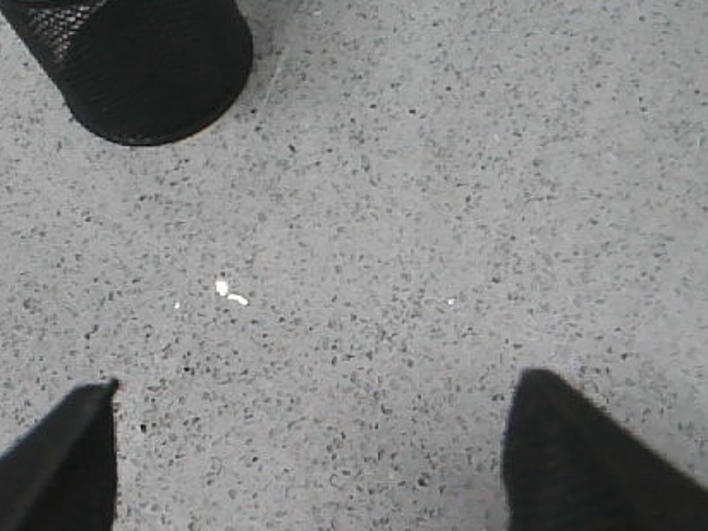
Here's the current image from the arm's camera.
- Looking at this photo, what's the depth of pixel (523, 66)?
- 0.333m.
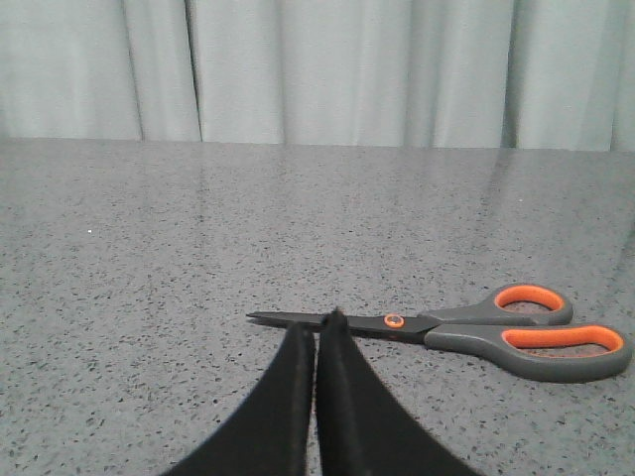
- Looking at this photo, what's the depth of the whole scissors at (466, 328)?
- 0.262m.
